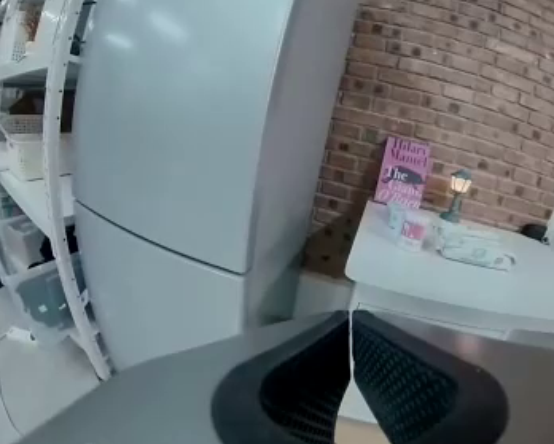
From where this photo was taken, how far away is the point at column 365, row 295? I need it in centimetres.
40.2 cm.
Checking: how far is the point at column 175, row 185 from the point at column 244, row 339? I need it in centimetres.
35.9 cm.
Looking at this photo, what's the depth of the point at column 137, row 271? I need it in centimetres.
51.2 cm.
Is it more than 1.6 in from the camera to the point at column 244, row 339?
Yes.
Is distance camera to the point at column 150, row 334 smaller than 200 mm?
No.
